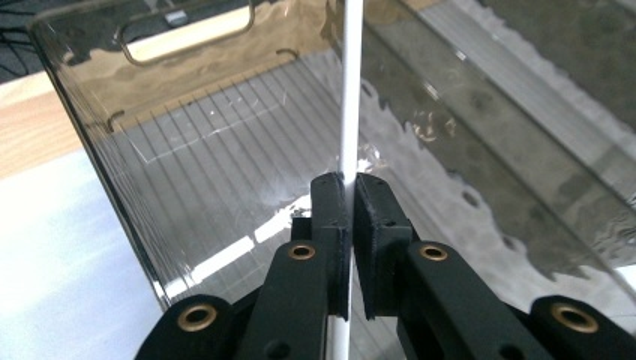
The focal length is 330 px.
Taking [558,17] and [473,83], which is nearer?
[473,83]

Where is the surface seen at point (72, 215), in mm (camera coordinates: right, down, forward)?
(-144, 21, 189)

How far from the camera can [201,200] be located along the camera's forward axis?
0.203m

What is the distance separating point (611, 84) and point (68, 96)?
371mm

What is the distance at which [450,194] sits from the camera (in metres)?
0.225

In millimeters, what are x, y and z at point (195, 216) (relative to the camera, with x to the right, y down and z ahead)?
(-75, 22, 198)

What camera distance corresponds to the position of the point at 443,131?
0.705 ft

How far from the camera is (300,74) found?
257 millimetres

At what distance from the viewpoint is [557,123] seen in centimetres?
27.4

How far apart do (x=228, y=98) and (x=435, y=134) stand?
0.488 ft

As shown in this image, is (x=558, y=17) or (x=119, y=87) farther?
(x=558, y=17)

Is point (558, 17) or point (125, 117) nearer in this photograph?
point (125, 117)

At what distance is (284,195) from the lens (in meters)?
0.211

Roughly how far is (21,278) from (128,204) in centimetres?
6.2

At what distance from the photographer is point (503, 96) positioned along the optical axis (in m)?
0.174

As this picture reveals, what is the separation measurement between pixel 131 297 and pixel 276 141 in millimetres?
127

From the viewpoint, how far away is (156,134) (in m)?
0.219
